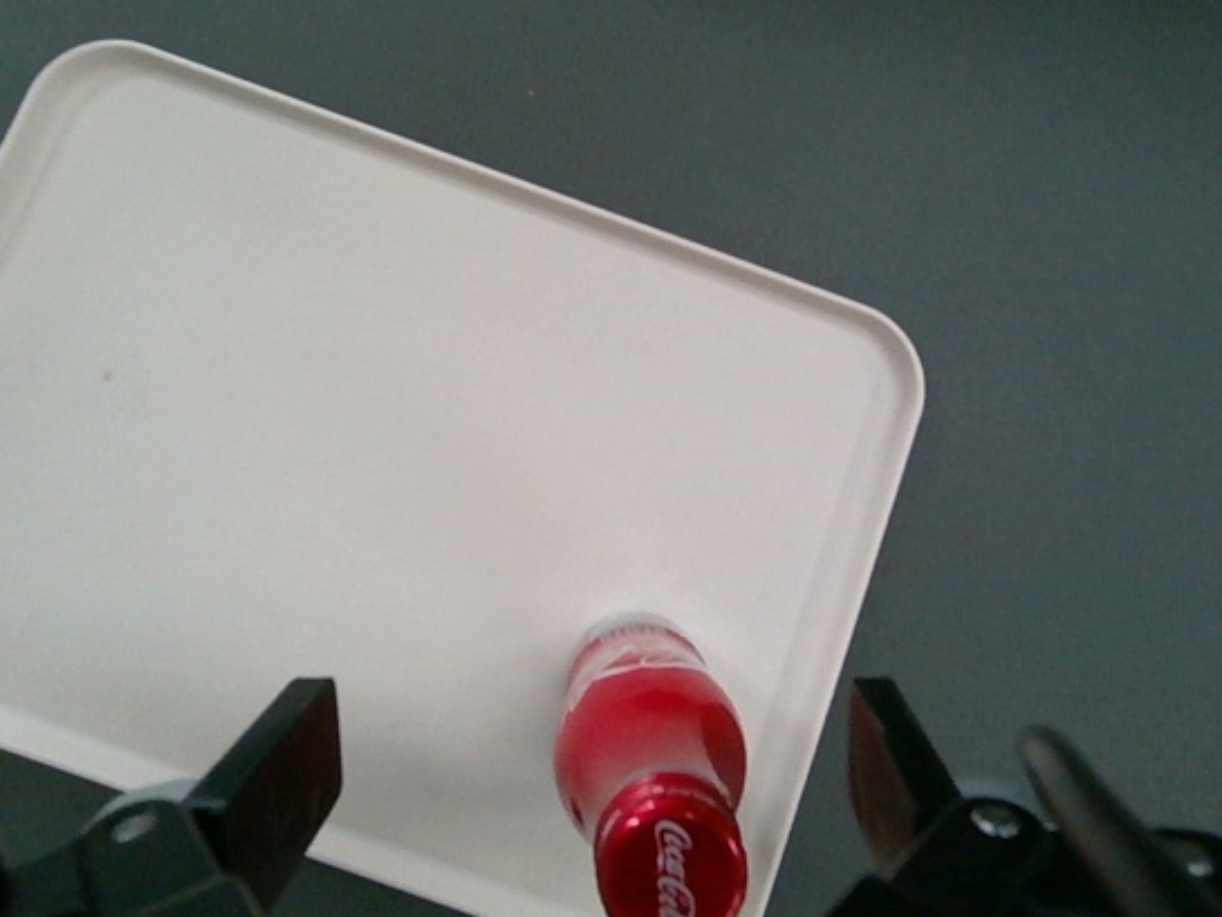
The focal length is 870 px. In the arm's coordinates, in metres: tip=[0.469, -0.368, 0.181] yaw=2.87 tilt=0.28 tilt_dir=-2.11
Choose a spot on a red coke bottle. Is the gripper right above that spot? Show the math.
Red coke bottle: at (651, 754)
Spot straight below the gripper: (582, 599)
Offset right in the picture: about 0.015 m
Offset up in the picture: about -0.023 m
Picture right, in the arm's axes = (cos(yaw), sin(yaw)) = (cos(2.87), sin(2.87)) = (-0.963, 0.268)
Picture up, in the arm's axes = (-sin(yaw), cos(yaw)) = (-0.268, -0.963)
Move = offset right * picture right + offset up * picture up = 0.015 * (-0.963, 0.268) + (-0.023) * (-0.268, -0.963) = (-0.008, 0.026) m
New position = tip + move = (0.469, -0.368) + (-0.008, 0.026) = (0.461, -0.342) m
Distance to move = sqrt((-0.008)^2 + 0.026^2) = 0.027 m
Lined up (within 0.02 m)? 0.027 >= 0.02, so no
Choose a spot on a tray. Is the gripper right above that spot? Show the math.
Tray: at (292, 393)
Spot straight below the gripper: (582, 599)
Offset right in the picture: about -0.113 m
Offset up in the picture: about 0.081 m
Picture right, in the arm's axes = (cos(yaw), sin(yaw)) = (cos(2.87), sin(2.87)) = (-0.963, 0.268)
Picture up, in the arm's axes = (-sin(yaw), cos(yaw)) = (-0.268, -0.963)
Move = offset right * picture right + offset up * picture up = -0.113 * (-0.963, 0.268) + 0.081 * (-0.268, -0.963) = (0.087, -0.108) m
New position = tip + move = (0.469, -0.368) + (0.087, -0.108) = (0.556, -0.476) m
Distance to move = sqrt(0.087^2 + (-0.108)^2) = 0.139 m
Lined up (within 0.02 m)? 0.139 >= 0.02, so no
